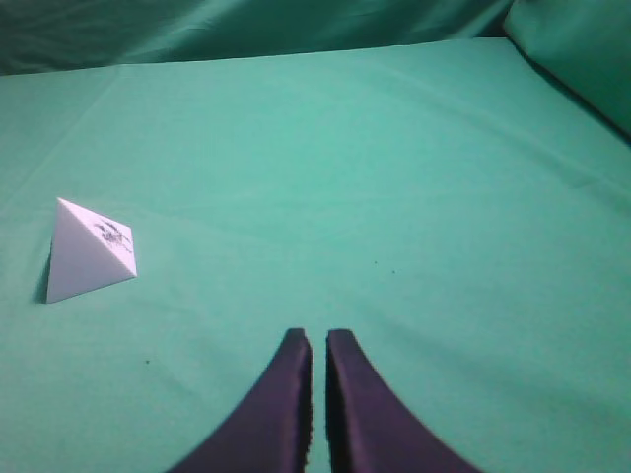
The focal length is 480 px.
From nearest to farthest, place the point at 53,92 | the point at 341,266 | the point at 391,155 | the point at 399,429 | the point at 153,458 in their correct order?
the point at 399,429 → the point at 153,458 → the point at 341,266 → the point at 391,155 → the point at 53,92

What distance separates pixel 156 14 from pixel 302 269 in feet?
1.318

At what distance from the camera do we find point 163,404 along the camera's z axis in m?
0.258

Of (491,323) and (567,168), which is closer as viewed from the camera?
(491,323)

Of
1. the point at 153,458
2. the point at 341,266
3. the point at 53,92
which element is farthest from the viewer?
the point at 53,92

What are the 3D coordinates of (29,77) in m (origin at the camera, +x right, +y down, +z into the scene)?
(-0.351, -0.172, 0.594)

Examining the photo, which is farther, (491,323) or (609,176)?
(609,176)

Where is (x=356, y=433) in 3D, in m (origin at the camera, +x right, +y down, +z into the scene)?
(0.006, 0.033, 0.074)

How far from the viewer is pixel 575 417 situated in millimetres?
237

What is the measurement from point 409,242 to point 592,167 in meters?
0.163

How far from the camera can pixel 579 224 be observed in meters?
0.331

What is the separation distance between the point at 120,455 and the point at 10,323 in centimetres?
12.7

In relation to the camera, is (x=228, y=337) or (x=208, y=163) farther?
(x=208, y=163)

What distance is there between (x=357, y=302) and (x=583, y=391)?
12.6 centimetres

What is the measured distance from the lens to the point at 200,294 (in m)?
0.313

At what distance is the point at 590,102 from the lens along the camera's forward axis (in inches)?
16.99

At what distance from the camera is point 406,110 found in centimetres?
46.0

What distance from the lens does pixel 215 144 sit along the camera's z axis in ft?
1.462

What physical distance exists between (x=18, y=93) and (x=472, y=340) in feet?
1.845

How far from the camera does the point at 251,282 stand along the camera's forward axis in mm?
317

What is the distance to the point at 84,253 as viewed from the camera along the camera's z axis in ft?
1.054

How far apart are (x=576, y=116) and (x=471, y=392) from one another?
0.290 meters

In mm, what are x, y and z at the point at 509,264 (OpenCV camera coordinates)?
(122, 29, 310)
